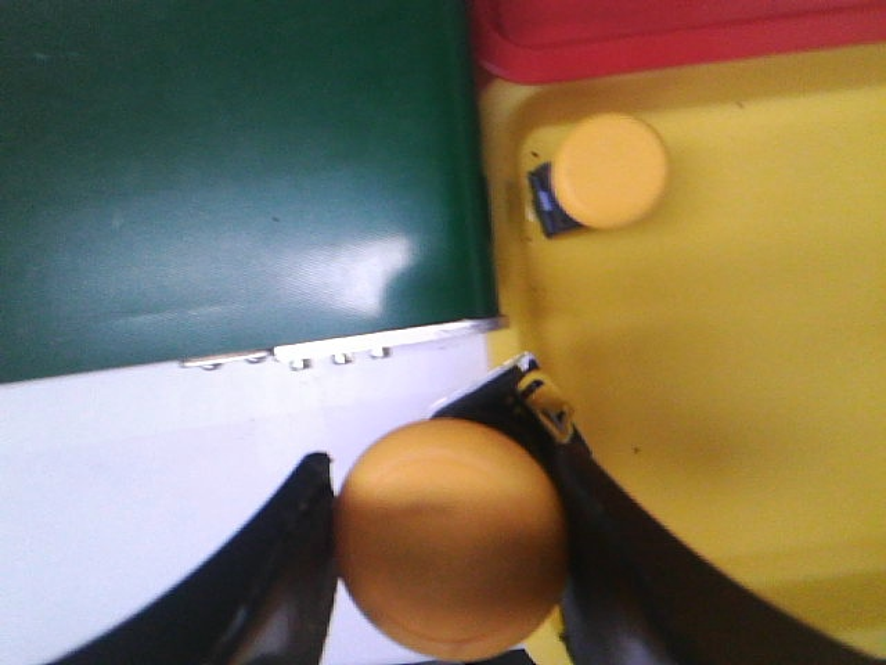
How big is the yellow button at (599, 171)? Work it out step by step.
Actual size ≈ 3.7 cm
Endpoints: (551, 171), (667, 171)
Size in the image = 667 - 551 = 116 px
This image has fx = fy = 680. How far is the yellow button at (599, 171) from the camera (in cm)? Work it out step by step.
Distance = focal length * actual size / size in the image = 680 * 3.7 / 116 = 21.7 cm
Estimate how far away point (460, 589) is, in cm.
9.9
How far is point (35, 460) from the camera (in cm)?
30.8
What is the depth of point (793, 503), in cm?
30.0
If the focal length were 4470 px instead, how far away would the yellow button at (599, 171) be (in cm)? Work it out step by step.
Distance = focal length * actual size / size in the image = 4470 * 3.7 / 116 = 142.6 cm
